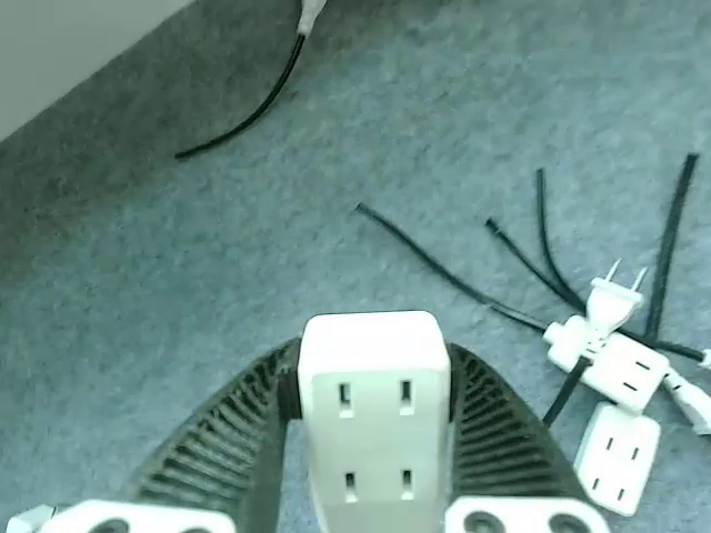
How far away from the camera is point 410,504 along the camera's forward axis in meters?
0.117

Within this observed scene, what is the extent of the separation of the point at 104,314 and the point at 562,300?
308 mm

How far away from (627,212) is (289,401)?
23.4cm

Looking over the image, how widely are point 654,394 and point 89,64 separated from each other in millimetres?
428

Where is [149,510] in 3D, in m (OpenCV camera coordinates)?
(-0.032, 0.035, 0.073)

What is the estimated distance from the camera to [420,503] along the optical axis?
11.7 centimetres

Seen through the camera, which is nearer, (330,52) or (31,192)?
(330,52)

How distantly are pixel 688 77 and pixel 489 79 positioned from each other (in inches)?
4.18

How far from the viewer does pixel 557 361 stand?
0.849ft

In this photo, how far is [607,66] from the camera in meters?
0.286

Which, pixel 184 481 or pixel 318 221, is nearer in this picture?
pixel 184 481

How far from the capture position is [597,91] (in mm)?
285

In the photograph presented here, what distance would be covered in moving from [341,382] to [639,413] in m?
0.198

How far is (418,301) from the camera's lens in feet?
0.981

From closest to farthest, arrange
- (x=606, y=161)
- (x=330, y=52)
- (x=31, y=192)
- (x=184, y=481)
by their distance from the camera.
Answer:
(x=184, y=481), (x=606, y=161), (x=330, y=52), (x=31, y=192)

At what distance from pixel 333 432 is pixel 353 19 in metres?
0.300

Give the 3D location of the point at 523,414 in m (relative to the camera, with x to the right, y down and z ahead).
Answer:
(0.030, 0.028, 0.097)

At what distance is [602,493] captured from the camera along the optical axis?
0.800 ft

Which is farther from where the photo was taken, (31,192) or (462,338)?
(31,192)

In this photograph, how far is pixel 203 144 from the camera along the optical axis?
35.5cm

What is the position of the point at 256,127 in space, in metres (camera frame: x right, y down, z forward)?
(-0.078, -0.096, 0.345)

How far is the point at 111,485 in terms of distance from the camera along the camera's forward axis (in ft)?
1.128

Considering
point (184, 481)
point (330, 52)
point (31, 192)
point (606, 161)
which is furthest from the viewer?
point (31, 192)
